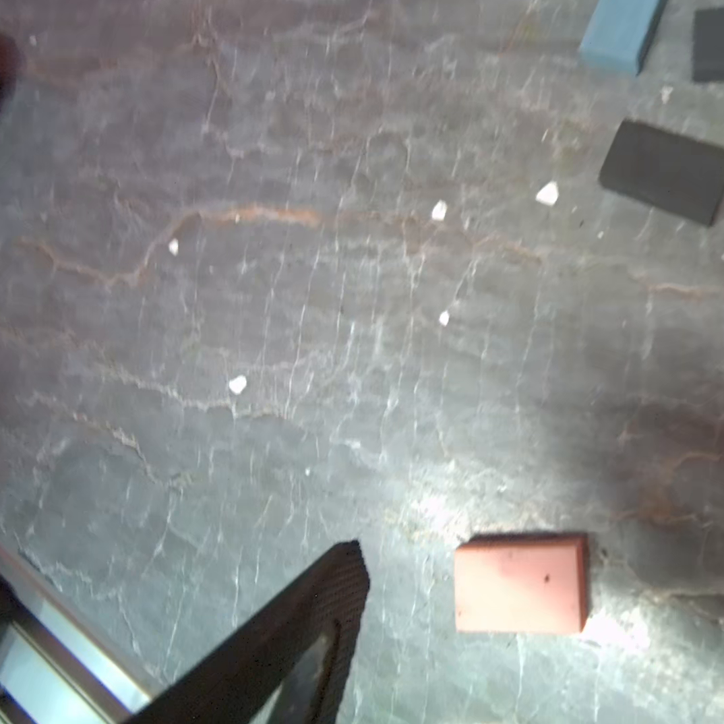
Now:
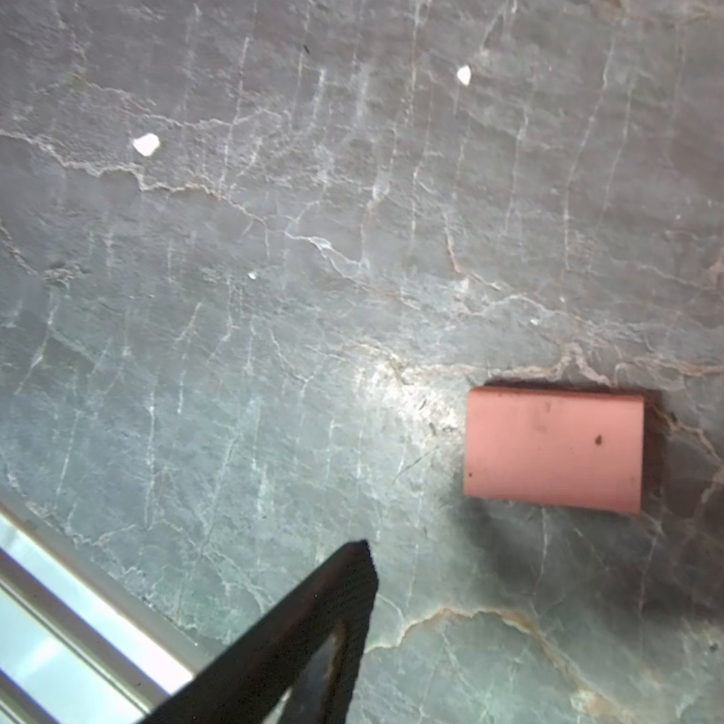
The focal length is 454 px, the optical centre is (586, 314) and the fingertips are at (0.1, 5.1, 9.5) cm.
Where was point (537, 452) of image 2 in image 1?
[505, 591]
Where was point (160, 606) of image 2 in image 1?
out of view
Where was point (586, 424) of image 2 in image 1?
[537, 566]
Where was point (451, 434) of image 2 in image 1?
[448, 581]
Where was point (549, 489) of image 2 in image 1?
[515, 620]
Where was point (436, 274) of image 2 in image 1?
[432, 459]
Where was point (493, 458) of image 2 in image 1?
[475, 598]
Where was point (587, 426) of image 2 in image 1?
[538, 567]
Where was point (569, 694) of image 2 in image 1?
out of view
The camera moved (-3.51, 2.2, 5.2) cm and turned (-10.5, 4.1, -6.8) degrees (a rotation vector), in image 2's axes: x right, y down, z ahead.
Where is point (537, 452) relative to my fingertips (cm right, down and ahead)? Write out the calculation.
In image 1: (505, 591)
Lens distortion: small
With the camera's turn undone = (505, 591) rotated by (10.5, -4.1, 6.8) degrees = (454, 479)
Parallax in x = 454 - 537 = -83 px
Pixels from centre = 454 - 586 = -132 px
Depth = (focal length × move right - pixels from centre × move ahead) / parallax = (454 × (-3.51) - (-132) × 5.2) / (-83) = (-1593.54 - (-686.4)) / (-83) = -907.14 / (-83) = 10.9 cm
Right of the camera ≈ -1.2 cm
Down from the camera ≈ 3.1 cm
Offset = (right, down, depth) - fingertips = (-1.2, 3.1, 10.9) - (0.1, 5.1, 9.5) = (-1.3, -2.0, 1.4) cm
Would closing now pinch that exact spot? no
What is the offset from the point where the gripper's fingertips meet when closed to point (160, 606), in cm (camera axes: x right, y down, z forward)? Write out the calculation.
In image 1: out of view, so can't triangulate
Estimated depth ≈ 13.4 cm
Right of the camera ≈ -12.6 cm
Down from the camera ≈ 8.1 cm
Offset = (right, down, depth) - fingertips = (-12.6, 8.1, 13.4) - (0.1, 5.1, 9.5) = (-12.7, 3.0, 3.9) cm
Would closing now pinch that exact spot? no
